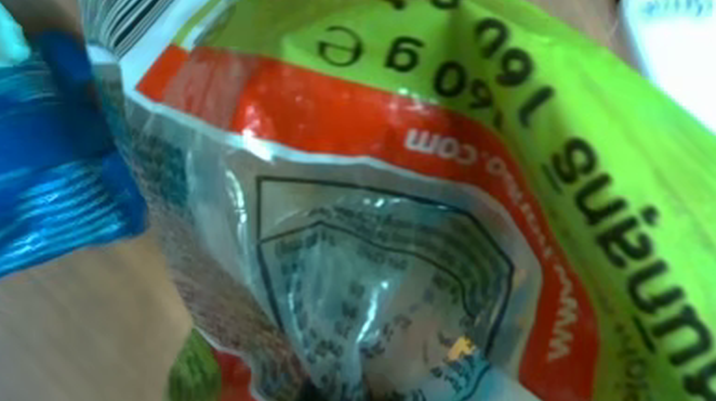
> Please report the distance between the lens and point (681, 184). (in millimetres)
59 mm.
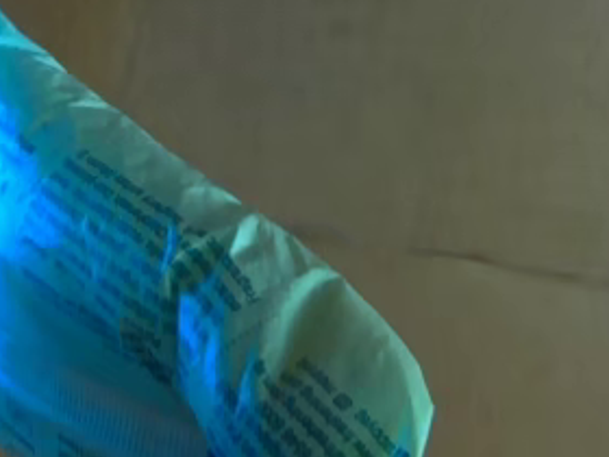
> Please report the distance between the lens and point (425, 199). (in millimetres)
230 mm.
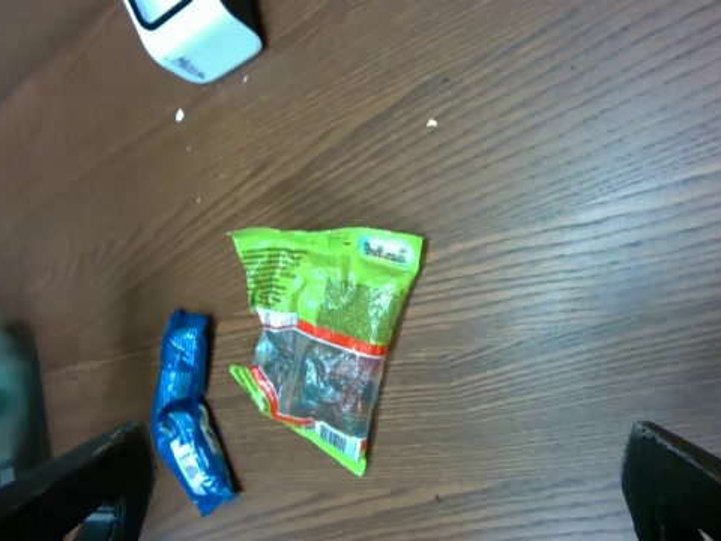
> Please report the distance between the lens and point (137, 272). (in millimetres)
532 mm.
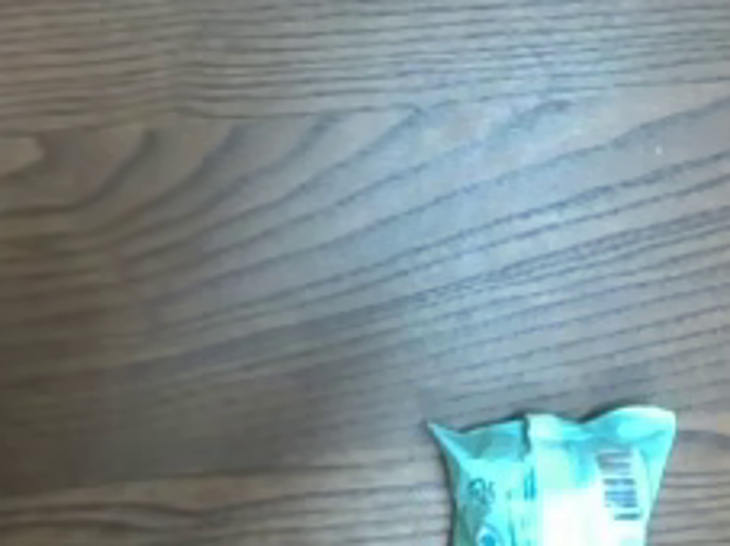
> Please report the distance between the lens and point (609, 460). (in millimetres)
358 mm.
